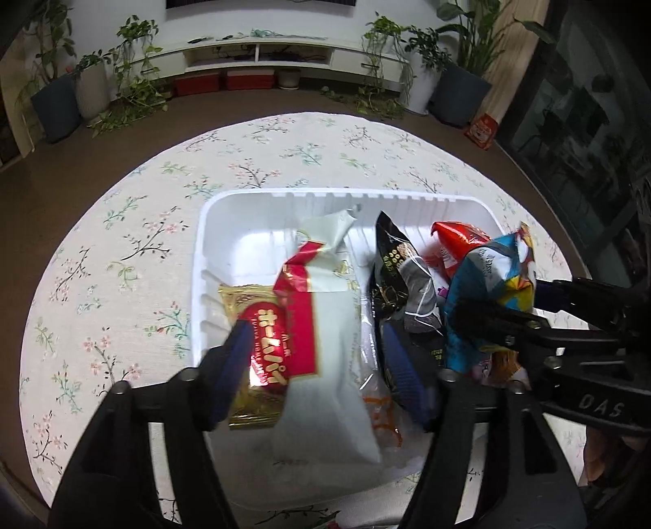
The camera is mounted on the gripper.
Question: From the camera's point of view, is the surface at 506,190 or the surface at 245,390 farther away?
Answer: The surface at 506,190.

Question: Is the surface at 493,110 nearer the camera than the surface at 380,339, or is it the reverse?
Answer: The surface at 380,339.

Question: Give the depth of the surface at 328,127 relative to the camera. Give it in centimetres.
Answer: 29.8 centimetres.

